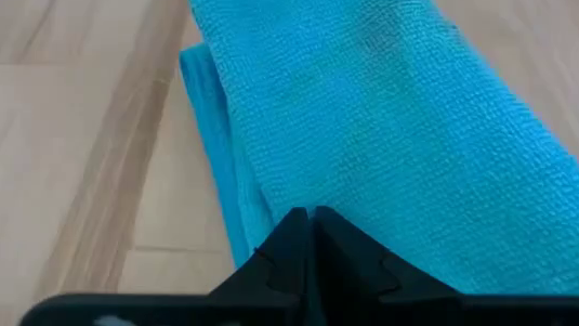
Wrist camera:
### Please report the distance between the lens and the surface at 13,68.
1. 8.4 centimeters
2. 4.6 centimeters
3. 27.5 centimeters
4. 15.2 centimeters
4

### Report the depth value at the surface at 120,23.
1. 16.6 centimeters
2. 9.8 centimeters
1

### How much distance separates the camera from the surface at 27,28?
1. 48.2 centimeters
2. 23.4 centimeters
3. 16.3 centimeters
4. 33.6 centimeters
3

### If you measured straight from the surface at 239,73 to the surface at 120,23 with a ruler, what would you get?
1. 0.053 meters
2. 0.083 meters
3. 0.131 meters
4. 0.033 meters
2

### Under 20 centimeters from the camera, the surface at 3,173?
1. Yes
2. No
1

